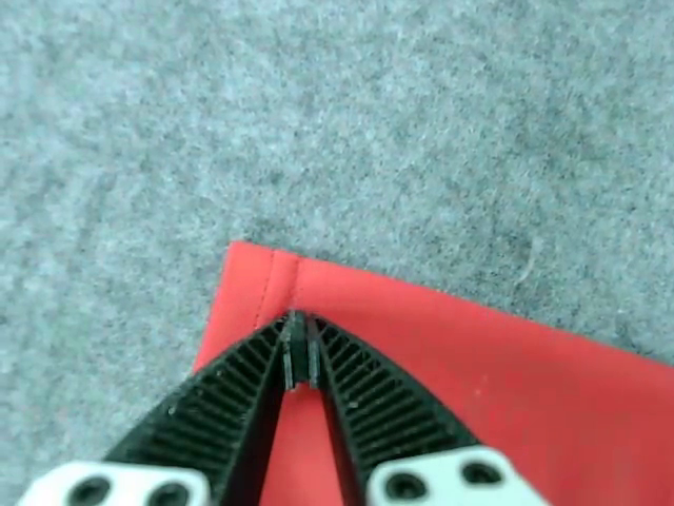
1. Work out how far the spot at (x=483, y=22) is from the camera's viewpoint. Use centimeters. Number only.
13.5
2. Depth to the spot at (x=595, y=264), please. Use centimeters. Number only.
14.2
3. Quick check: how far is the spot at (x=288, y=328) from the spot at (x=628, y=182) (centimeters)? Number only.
10.9
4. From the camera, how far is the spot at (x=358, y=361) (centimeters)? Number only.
10.6
